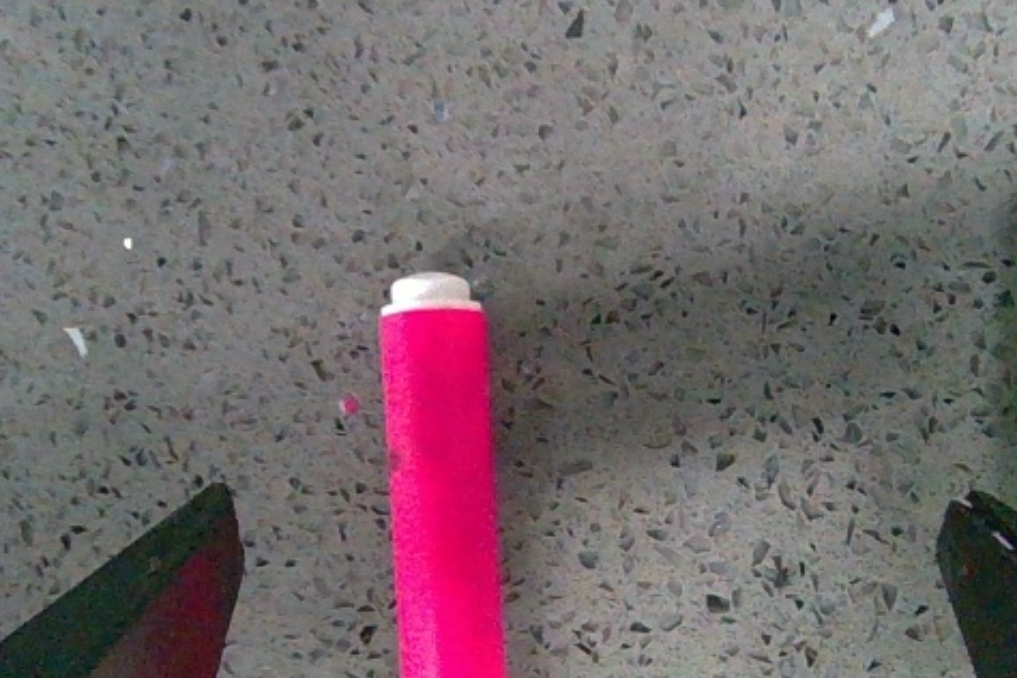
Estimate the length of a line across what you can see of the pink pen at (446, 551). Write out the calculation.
Physical size ≈ 1.4 cm
Endpoints: (395, 555), (495, 549)
Size in the image = √((495 − 395)² + (555 − 549)²) = 100 px
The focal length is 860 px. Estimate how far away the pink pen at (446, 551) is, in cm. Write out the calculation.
Distance from the camera = focal length × physical size ÷ size in the image = 860 × 1.4 ÷ 100 = 12.0 cm
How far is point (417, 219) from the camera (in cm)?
13.4
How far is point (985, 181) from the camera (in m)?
0.120
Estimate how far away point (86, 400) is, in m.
0.142
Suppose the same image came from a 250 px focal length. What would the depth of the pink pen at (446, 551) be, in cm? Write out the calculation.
Distance from the camera = focal length × physical size ÷ size in the image = 250 × 1.4 ÷ 100 = 3.5 cm
